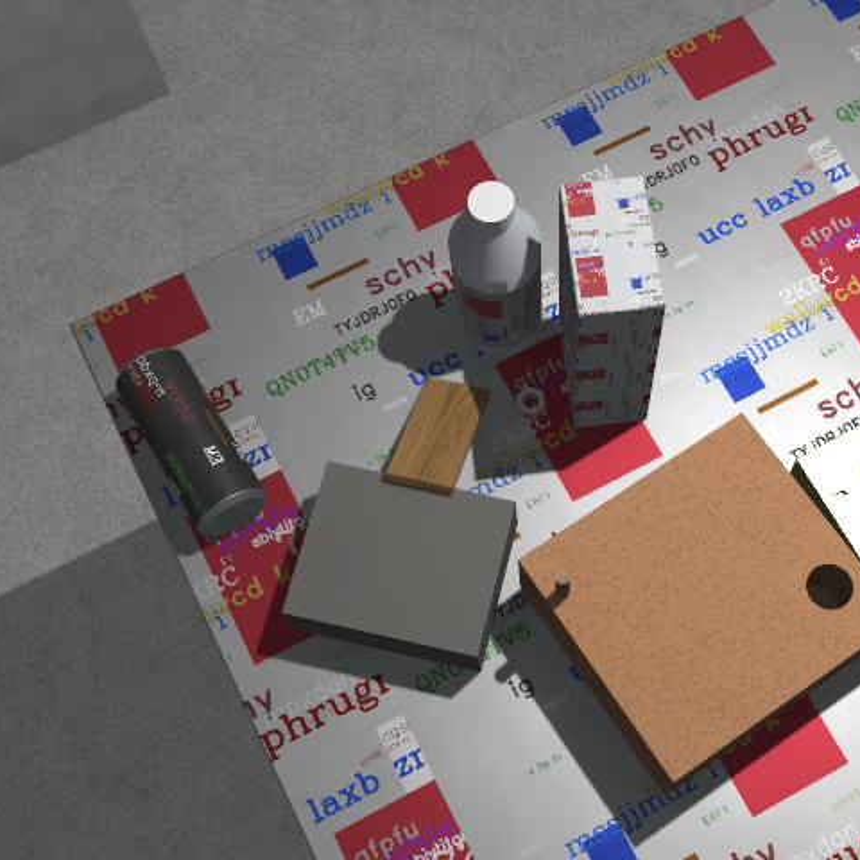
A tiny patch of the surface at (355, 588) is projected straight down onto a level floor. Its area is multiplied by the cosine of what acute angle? 0 degrees
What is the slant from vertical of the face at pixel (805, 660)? 90 degrees
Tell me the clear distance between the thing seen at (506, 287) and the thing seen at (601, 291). 12mm
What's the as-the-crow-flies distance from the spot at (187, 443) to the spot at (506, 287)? 244mm
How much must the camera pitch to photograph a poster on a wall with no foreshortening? 69 degrees
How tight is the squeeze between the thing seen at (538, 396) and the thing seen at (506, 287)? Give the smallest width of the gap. 32mm
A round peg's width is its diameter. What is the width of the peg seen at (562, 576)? 9mm
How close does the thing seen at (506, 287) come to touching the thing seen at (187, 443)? 183mm
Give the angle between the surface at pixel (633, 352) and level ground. 90 degrees
